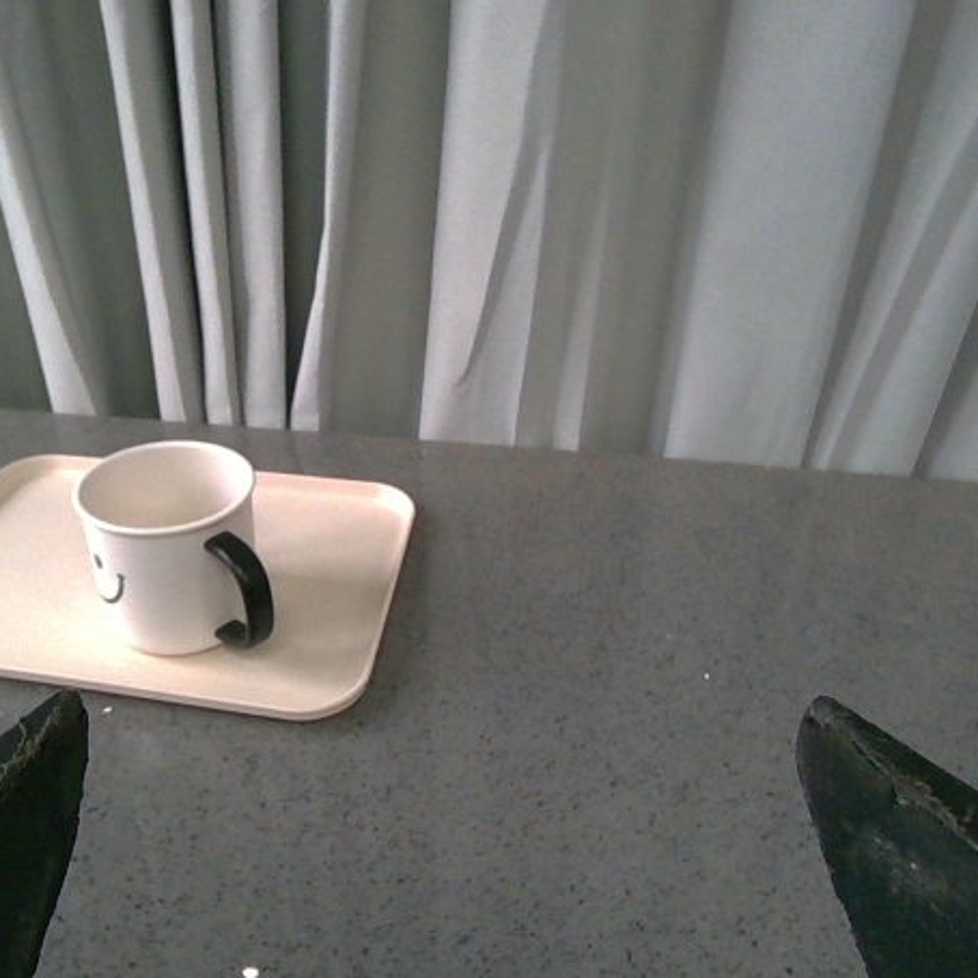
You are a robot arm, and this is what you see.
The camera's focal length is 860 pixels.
After a vertical flip of this frame, where would the handle appear: left or right? Answer: Left.
If the wrist turned the camera toward the mug, would it be turning left or right? Answer: Left.
